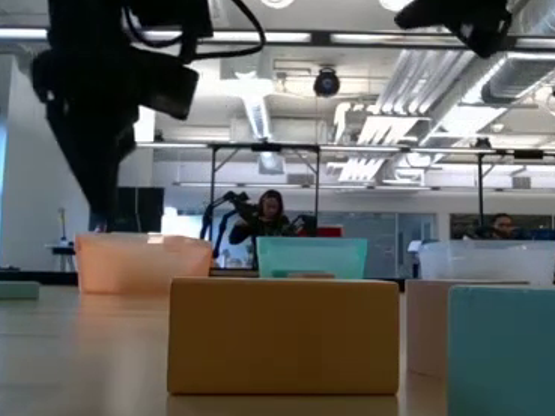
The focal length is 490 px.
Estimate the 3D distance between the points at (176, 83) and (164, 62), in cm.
1.9
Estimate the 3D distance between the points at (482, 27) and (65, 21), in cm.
32.7
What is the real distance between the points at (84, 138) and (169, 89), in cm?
7.9
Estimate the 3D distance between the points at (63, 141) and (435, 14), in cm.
27.1
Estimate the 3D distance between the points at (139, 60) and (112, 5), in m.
0.050
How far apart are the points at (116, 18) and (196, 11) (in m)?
0.064
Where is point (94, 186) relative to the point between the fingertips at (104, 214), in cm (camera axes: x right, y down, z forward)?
0.4, -2.0, -2.9
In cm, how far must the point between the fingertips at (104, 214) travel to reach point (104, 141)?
6.2
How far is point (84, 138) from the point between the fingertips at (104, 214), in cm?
6.4
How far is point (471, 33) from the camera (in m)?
0.394
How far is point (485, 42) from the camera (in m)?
0.392
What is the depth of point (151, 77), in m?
0.396
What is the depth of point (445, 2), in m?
0.321
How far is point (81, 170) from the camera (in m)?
0.363
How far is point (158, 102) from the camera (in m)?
0.423
